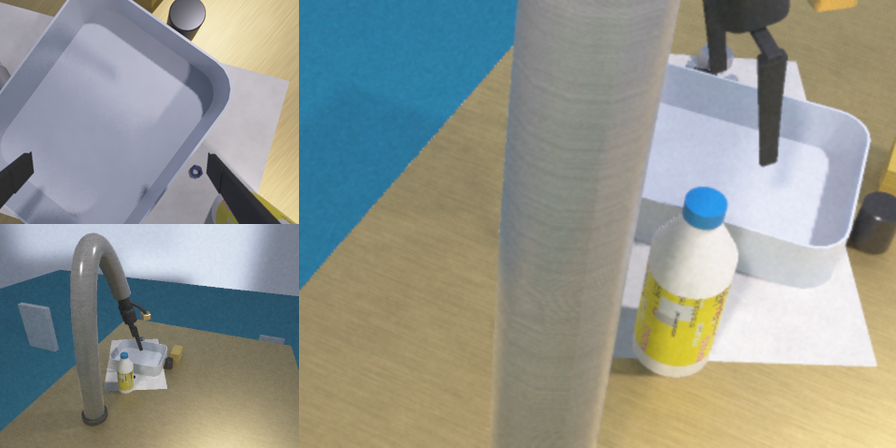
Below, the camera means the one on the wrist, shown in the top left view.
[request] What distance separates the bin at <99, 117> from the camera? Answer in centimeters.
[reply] The bin at <99, 117> sits about 24.3 centimeters away.
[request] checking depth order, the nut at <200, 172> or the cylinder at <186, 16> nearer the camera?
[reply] The cylinder is nearer.
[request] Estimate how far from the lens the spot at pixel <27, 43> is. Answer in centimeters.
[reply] It's about 24.5 centimeters away.
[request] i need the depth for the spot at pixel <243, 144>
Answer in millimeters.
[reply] Its depth is about 247 millimeters.
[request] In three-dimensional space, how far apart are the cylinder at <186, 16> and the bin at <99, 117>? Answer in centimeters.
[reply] Looks like 15.1 centimeters.
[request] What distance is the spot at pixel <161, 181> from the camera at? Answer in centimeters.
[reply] Close to 21.9 centimeters.
